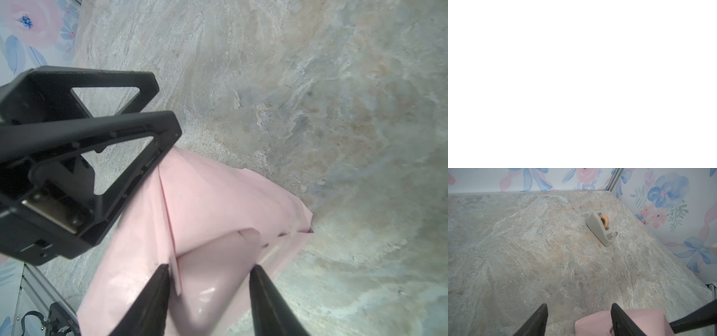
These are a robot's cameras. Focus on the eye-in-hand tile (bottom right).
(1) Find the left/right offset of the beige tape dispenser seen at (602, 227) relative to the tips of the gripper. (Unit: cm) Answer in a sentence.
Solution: Compared with the fingertips, the beige tape dispenser seen at (602, 227) sits off to the side by 7.9 cm to the right.
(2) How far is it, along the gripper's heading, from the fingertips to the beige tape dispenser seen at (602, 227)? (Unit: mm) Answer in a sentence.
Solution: The axial distance from the jaws to the beige tape dispenser seen at (602, 227) is 263 mm.
